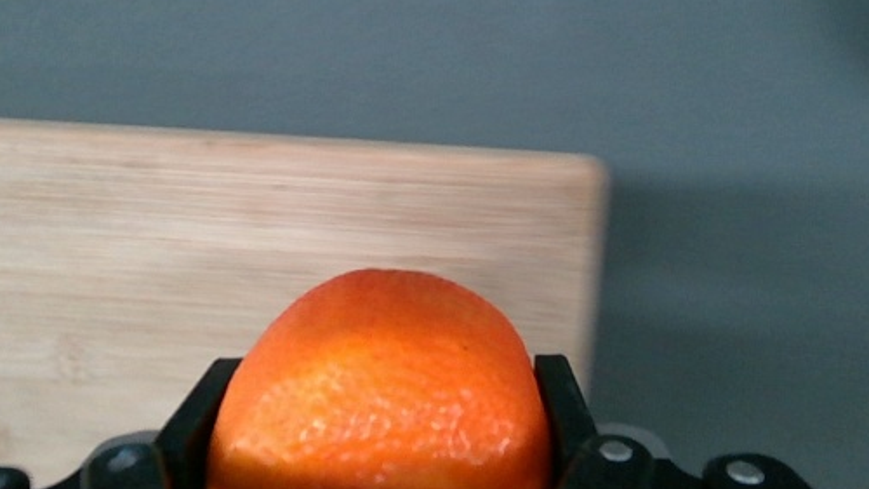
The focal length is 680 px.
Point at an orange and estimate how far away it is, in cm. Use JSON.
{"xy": [381, 434], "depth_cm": 11.4}
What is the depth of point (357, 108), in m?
0.229
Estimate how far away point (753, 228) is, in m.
0.234
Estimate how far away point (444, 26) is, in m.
0.223
